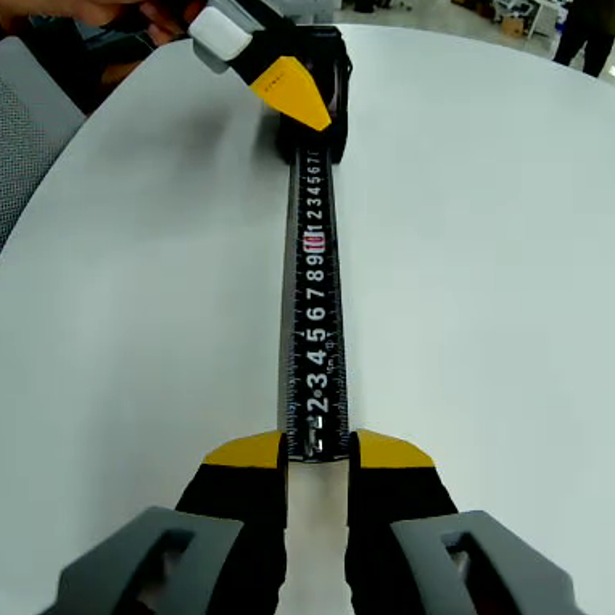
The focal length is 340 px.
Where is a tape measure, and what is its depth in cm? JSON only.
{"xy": [313, 319], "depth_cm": 13.4}
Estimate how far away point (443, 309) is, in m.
0.164
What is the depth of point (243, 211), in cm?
20.4
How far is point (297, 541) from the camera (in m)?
0.103
